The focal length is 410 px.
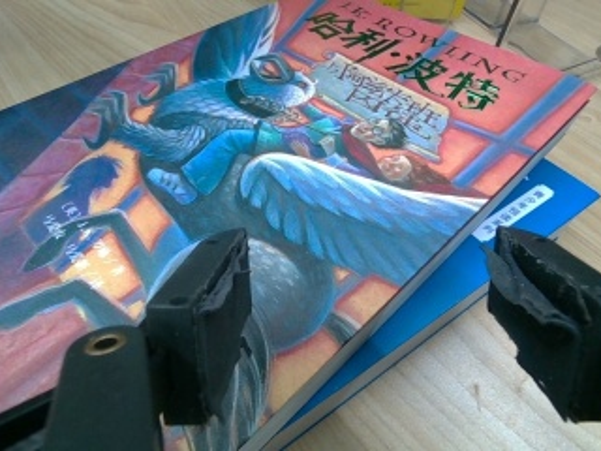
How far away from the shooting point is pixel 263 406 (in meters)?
0.105

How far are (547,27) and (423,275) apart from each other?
0.267 m

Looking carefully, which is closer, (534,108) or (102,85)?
(534,108)

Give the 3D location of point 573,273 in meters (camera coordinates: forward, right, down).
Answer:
(0.071, 0.050, 0.009)

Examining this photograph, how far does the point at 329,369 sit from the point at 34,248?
3.88 inches

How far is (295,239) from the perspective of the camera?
0.441ft

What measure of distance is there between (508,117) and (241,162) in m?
0.108

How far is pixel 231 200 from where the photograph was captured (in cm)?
14.5

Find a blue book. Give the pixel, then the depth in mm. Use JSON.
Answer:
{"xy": [519, 213], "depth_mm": 162}

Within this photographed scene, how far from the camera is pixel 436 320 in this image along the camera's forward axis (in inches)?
5.47

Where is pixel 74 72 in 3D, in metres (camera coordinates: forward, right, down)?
(0.268, -0.141, -0.096)

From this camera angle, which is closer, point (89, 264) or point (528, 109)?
point (89, 264)

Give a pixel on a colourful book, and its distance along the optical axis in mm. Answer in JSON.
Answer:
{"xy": [267, 141], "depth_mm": 163}

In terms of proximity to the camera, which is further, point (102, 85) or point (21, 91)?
point (21, 91)

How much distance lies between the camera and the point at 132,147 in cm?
16.1

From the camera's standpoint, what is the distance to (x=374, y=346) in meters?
0.130

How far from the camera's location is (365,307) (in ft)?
0.390

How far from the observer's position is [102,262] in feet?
0.431

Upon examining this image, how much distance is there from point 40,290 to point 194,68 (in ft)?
0.383
